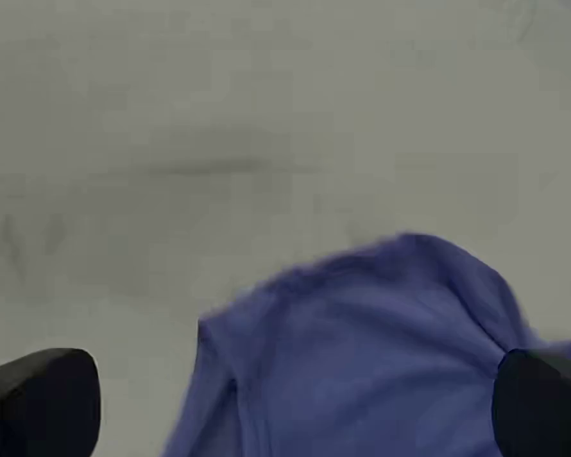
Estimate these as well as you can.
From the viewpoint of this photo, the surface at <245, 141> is 25.5 centimeters away.
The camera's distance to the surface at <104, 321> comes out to 18.6 centimeters.
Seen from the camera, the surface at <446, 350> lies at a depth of 17.3 centimeters.
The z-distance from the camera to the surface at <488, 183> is 27.3 centimeters.
